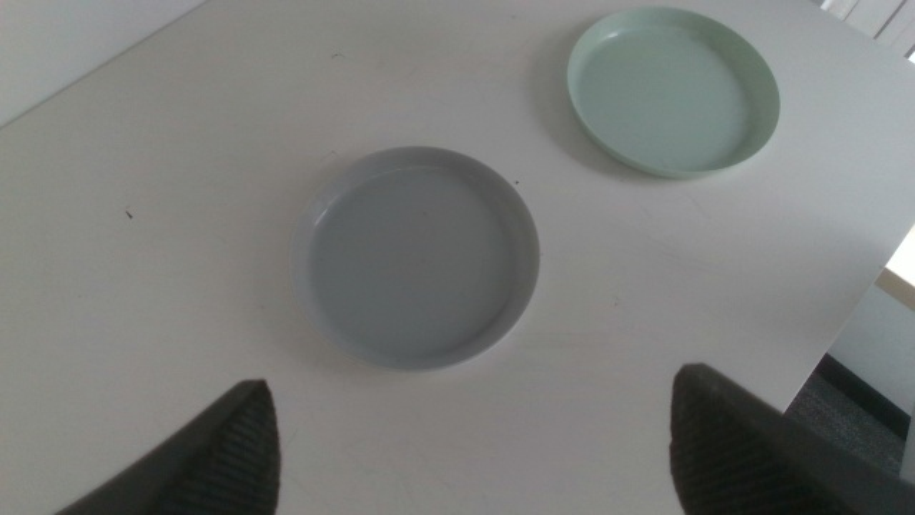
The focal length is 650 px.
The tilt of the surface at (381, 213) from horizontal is 1°.
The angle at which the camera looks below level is 60°.
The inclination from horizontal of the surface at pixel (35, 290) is 0°.
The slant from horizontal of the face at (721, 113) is 1°.
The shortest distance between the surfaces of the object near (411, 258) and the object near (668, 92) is 9.7 centimeters.
